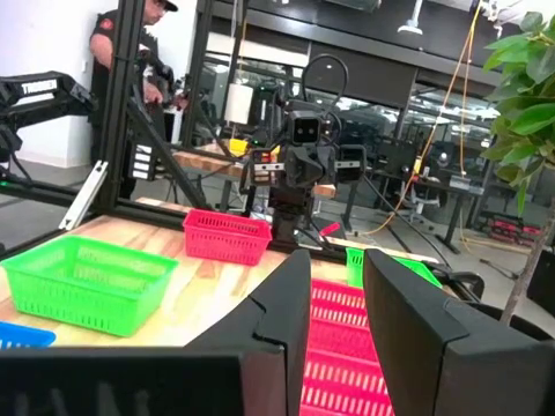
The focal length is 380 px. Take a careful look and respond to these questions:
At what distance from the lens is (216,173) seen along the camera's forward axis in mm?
1822

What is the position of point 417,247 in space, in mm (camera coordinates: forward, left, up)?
(3930, -1506, -426)

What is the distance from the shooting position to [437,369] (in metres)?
0.059

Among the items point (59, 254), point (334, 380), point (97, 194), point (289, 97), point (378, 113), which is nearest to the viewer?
point (334, 380)

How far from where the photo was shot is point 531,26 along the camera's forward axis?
0.295 meters

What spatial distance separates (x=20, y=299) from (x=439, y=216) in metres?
4.826

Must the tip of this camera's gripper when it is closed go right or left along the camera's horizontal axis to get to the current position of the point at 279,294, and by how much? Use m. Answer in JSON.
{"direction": "left", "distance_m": 0.019}

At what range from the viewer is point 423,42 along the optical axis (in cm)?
357.2

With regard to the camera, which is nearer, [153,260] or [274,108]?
[153,260]

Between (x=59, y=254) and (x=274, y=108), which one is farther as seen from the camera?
(x=274, y=108)

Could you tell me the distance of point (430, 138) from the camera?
3905 mm

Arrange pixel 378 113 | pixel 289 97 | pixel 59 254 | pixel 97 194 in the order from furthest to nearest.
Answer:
pixel 378 113, pixel 97 194, pixel 289 97, pixel 59 254

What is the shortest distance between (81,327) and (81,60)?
3.559m

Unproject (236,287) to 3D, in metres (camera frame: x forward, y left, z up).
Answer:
(0.592, 0.062, -0.123)

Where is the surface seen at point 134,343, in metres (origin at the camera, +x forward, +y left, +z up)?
(0.416, 0.152, -0.146)

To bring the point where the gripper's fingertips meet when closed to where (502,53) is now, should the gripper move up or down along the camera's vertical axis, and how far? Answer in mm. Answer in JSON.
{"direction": "up", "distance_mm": 146}

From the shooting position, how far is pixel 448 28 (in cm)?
351.5

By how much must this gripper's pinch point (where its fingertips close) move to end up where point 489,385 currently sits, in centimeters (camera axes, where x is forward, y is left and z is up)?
(-6.3, -0.7, -0.3)

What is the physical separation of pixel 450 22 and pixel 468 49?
31.5 cm

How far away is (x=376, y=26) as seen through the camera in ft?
11.924

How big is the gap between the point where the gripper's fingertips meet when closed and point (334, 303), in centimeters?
43.6

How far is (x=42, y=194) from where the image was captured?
792 mm

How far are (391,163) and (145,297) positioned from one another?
392.2 centimetres

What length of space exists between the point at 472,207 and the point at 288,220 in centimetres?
478.5

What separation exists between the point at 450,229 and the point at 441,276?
13.624 ft

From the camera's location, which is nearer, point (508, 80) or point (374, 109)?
point (508, 80)

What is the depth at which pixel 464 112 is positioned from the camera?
3922 mm
